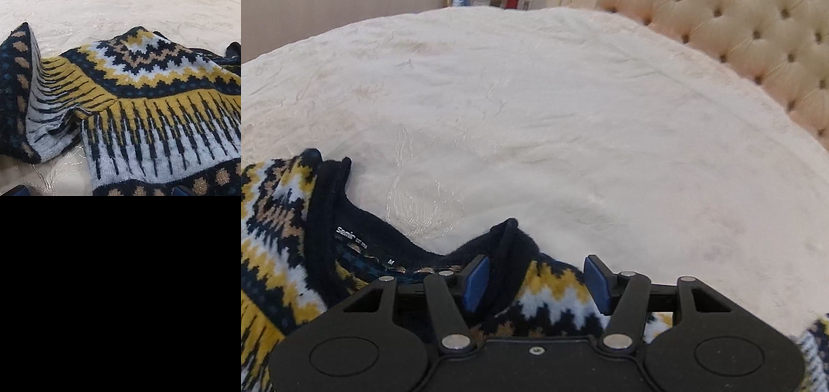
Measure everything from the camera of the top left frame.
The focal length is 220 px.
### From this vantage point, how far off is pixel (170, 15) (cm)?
43.8 cm.

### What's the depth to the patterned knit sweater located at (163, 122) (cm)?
16.7 cm.

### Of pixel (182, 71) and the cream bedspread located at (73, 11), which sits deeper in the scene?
The cream bedspread located at (73, 11).

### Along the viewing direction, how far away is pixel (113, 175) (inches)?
4.7 in.

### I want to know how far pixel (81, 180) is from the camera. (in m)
0.119 m.

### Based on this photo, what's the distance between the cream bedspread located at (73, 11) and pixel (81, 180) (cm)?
35.7 cm.

